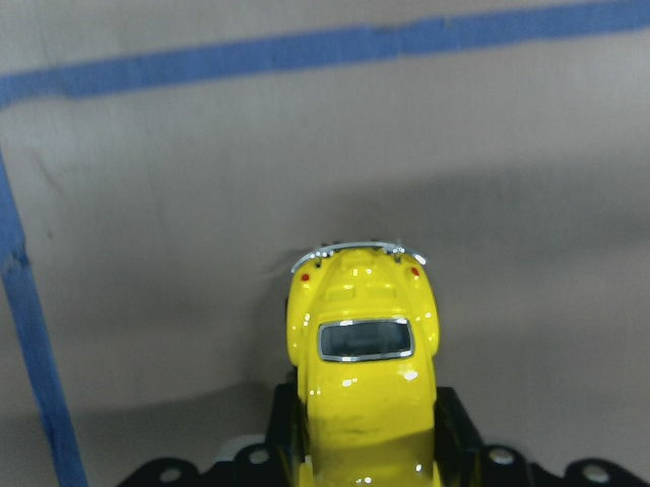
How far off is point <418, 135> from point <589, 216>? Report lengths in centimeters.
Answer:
About 6.4 cm.
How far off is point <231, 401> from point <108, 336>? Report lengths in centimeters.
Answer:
About 4.8 cm.
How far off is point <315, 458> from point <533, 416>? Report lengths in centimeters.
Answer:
About 8.8 cm.
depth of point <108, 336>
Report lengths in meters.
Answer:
I'd say 0.162 m.
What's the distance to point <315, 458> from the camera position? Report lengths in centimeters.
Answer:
That's 12.7 cm.
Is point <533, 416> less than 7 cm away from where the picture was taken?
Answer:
no
